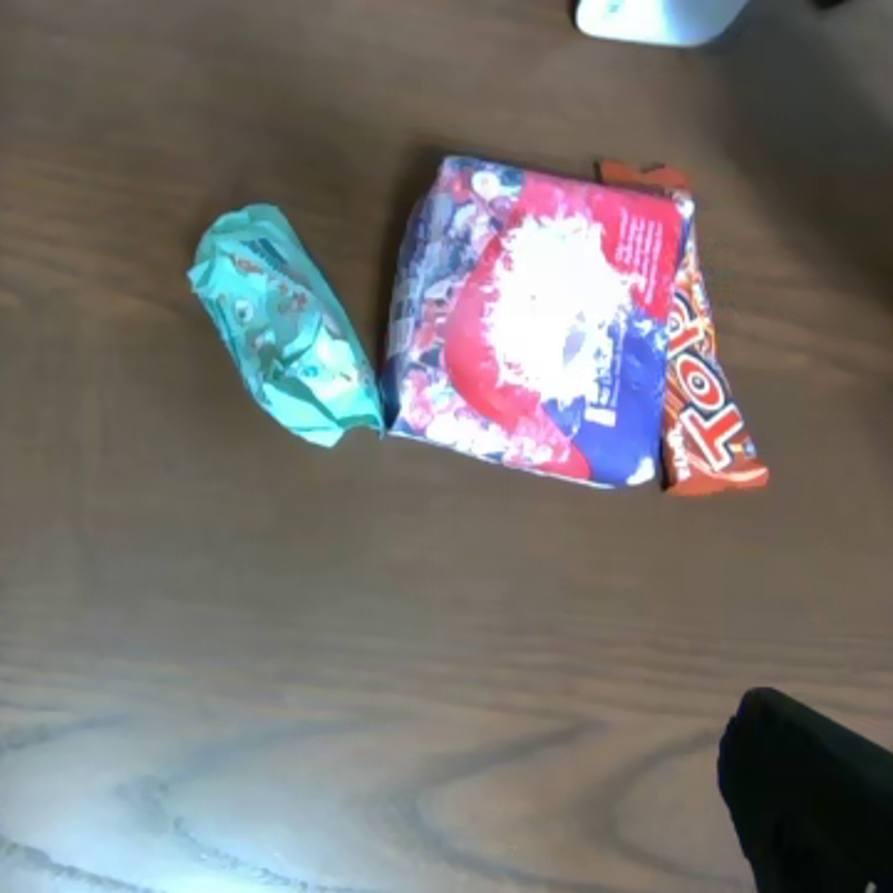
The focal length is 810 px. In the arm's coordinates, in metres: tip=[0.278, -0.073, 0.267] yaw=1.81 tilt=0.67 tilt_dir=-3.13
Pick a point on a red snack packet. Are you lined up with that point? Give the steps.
Red snack packet: pixel (710, 450)
Spot straight below the gripper: (222, 636)
Gap right in the picture ≈ 0.231 m
Gap up in the picture ≈ 0.090 m
Picture right, in the arm's axes = (cos(yaw), sin(yaw)) = (cos(1.81), sin(1.81)) = (-0.237, 0.972)
Picture up, in the arm's axes = (-sin(yaw), cos(yaw)) = (-0.972, -0.237)
Move = gap right * picture right + gap up * picture up = 0.231 * (-0.237, 0.972) + 0.090 * (-0.972, -0.237) = (-0.142, 0.203) m
Goal = tip + move = (0.278, -0.073) + (-0.142, 0.203) = (0.136, 0.130) m
Length of the move = sqrt((-0.142)^2 + 0.203^2) = 0.248 m
Lined up (within 0.02 m)? 0.248 >= 0.02, so no
